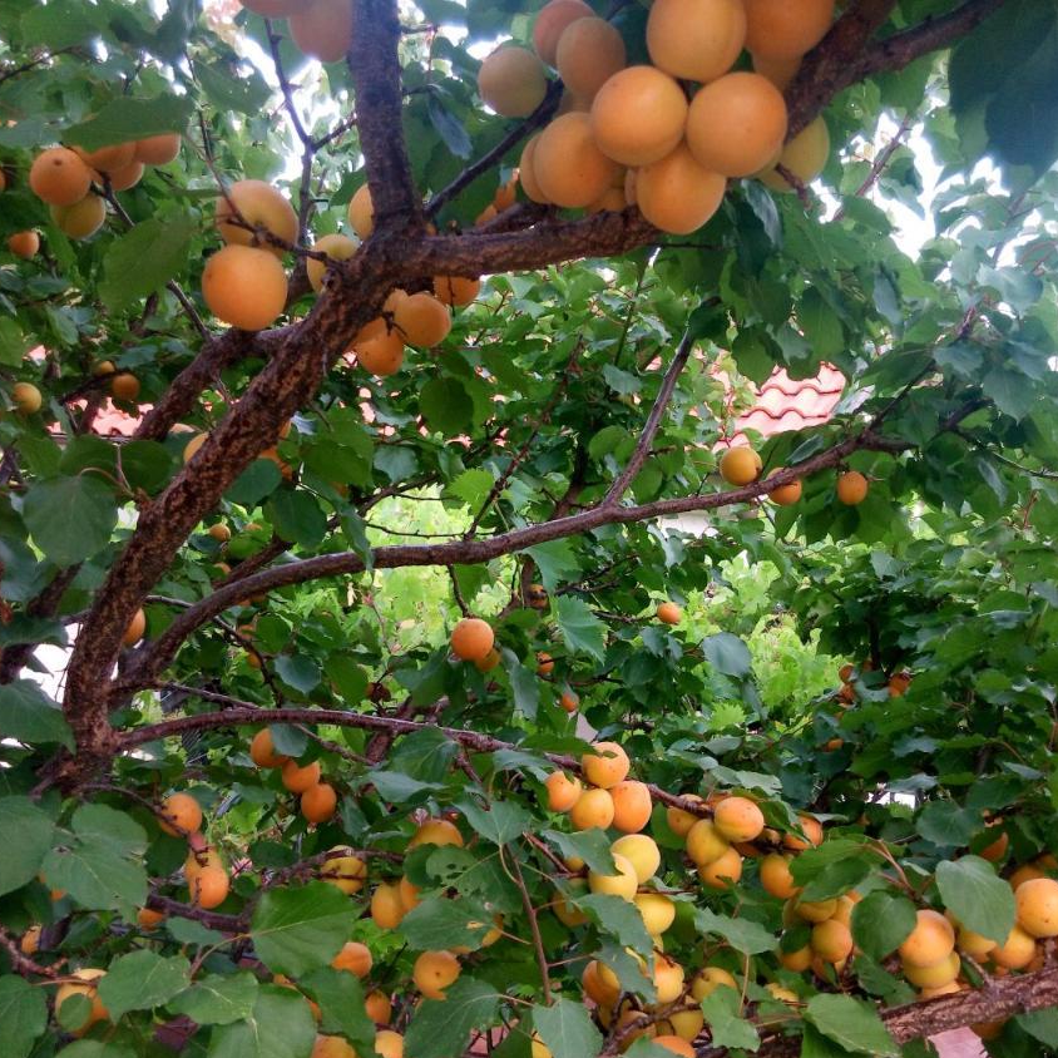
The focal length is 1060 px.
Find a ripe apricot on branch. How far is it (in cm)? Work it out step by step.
Pixel: (736, 125)
Edge pixels: (712, 168), (764, 78)
Size in the image = √((764 − 712)² + (168 − 78)²) = 104 px
Physical size ≈ 5.0 cm
Distance = focal length × physical size ÷ size in the image = 1060 × 5.0 ÷ 104 = 51.0 cm
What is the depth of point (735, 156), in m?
0.512
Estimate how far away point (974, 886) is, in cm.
66.2
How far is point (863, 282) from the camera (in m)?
0.874
